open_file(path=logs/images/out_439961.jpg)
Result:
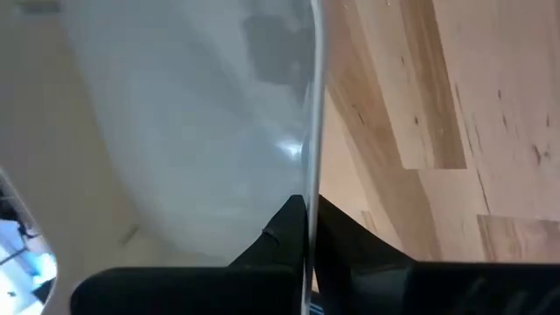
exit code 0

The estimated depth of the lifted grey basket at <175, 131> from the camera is 13.8 cm.
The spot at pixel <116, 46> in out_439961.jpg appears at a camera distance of 13.5 cm.
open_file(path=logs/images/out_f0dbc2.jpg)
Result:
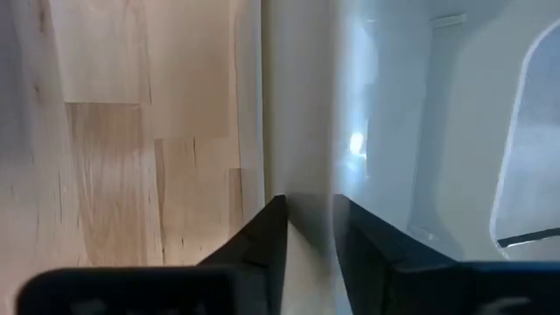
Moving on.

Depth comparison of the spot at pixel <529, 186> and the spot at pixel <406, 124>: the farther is the spot at pixel <529, 186>.
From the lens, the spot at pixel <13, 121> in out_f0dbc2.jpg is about 15.2 cm away.
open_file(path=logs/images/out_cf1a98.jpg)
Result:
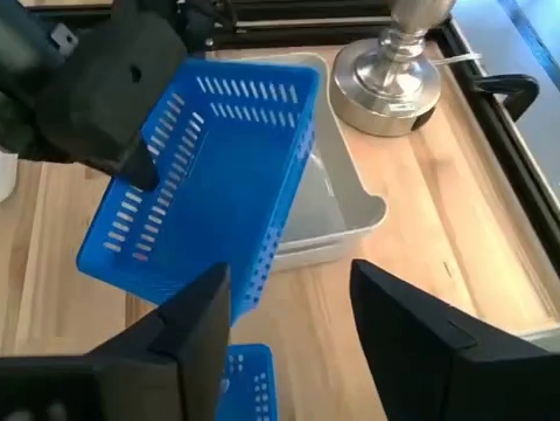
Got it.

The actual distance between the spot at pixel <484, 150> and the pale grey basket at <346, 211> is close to 19.8 cm.
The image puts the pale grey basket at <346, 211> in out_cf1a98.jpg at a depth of 39.0 cm.
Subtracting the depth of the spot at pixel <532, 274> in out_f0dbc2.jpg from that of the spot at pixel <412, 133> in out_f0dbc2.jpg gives 18.6 cm.
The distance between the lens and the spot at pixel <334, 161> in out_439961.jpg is 26.8 cm.
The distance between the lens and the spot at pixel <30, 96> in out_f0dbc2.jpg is 15.2 cm.
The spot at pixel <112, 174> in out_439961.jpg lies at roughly 14.0 cm from the camera.
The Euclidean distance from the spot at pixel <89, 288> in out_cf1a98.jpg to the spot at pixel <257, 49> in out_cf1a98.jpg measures 36.0 cm.
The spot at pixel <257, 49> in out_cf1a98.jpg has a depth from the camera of 50.1 cm.
